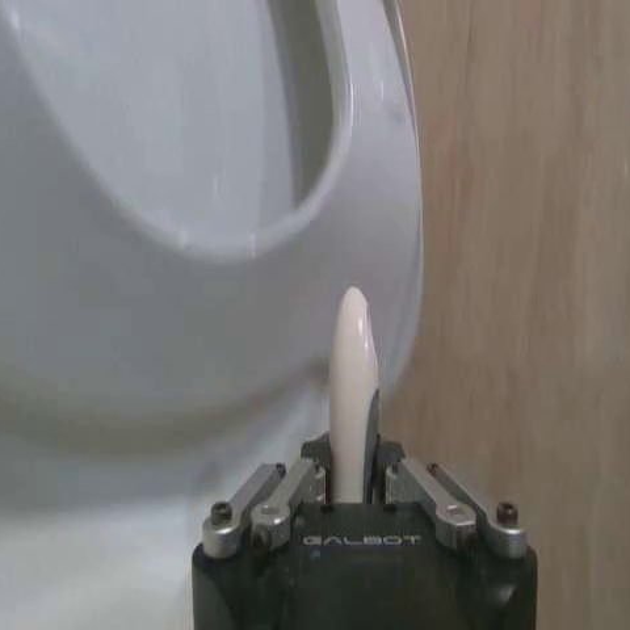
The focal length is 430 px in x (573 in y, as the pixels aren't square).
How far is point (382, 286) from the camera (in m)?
0.313
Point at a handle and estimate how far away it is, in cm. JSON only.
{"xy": [353, 369], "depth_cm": 18.1}
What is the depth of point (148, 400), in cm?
21.5
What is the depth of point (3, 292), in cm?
15.8
